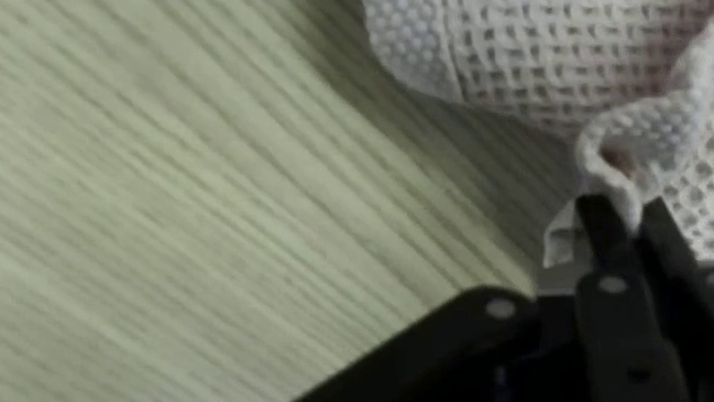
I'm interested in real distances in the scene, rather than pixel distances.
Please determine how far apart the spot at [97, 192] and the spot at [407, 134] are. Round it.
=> The spot at [97, 192] and the spot at [407, 134] are 7 cm apart.
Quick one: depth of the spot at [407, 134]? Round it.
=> The camera is separated from the spot at [407, 134] by 19 cm.
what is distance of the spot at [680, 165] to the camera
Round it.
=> The spot at [680, 165] lies at roughly 16 cm from the camera.
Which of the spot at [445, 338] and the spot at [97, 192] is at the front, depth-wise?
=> Of the spot at [445, 338] and the spot at [97, 192], the lower depth value goes to the spot at [445, 338].
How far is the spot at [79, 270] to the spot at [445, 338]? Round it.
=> A string stretched from the spot at [79, 270] to the spot at [445, 338] would measure 9 cm.
